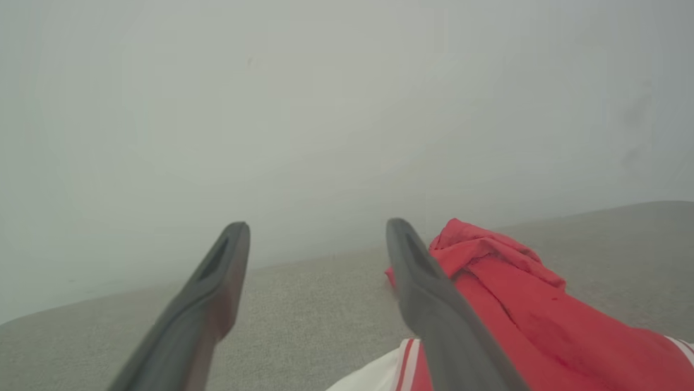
Q1. From the camera's point of view, which is nearer: the garment at (554,358) or the spot at (94,341)?
A1. The garment at (554,358) is nearer the lens.

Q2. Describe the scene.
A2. Two grey gripper fingers reach over a grey, textured surface with a plain pale wall behind it. A piece of red fabric with white parts and stripes lies on the surface at the lower right.

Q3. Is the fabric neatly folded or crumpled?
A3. The fabric is crumpled.

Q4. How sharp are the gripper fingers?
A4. Blurry and out of focus.

Q5. Which lies at a shorter distance from the camera: the spot at (26,269) or the spot at (625,180)?
A5. The spot at (26,269), by the look of it.

